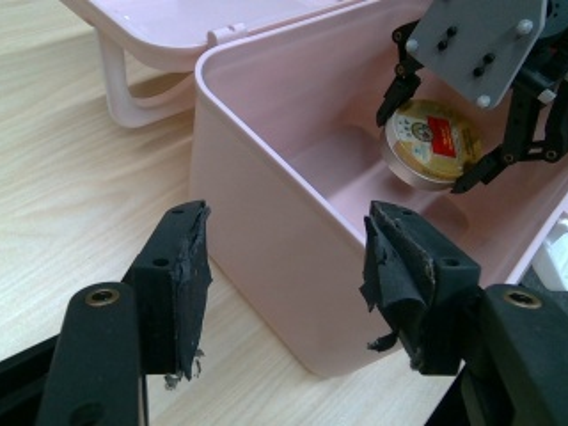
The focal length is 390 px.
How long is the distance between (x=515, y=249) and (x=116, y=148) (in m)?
0.265

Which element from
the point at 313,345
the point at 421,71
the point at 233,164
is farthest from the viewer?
the point at 421,71

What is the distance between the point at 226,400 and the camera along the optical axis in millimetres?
213

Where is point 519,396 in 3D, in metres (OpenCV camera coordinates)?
(0.033, 0.026, 0.056)

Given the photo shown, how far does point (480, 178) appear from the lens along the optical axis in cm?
26.9

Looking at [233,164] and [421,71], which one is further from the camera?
[421,71]

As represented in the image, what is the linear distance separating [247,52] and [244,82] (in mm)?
20

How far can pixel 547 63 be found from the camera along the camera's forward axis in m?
0.210

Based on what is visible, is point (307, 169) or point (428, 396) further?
point (307, 169)

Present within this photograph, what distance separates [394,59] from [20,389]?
0.329 meters

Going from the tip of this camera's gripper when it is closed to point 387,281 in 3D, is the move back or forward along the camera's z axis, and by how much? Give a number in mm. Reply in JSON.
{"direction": "back", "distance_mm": 26}

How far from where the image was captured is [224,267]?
0.796ft

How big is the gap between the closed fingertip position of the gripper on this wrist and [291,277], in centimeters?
8.0

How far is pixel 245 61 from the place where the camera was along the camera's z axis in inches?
7.91

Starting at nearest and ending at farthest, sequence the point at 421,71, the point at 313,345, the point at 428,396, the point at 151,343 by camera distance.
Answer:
the point at 151,343, the point at 313,345, the point at 428,396, the point at 421,71

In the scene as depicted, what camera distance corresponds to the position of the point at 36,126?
0.912 ft

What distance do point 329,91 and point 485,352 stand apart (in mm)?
256

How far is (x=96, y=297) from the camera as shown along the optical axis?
2.73 inches

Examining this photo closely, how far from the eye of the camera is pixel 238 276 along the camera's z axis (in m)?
0.235

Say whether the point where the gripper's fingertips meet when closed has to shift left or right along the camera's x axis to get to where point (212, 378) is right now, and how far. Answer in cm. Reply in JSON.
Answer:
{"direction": "left", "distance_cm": 4.2}

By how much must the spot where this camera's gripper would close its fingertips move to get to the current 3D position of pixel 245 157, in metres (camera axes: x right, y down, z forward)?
(-0.018, -0.032, 0.052)

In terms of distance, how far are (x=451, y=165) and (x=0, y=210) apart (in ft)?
1.003

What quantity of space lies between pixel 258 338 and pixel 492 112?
0.235 meters

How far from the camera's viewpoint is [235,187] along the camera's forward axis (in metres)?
0.186

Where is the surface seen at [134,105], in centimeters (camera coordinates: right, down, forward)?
(-10.7, -7.6, 26.6)

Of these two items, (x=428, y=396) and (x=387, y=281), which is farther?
(x=428, y=396)

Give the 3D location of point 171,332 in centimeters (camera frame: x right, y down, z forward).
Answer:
(-2.2, 2.4, 7.4)
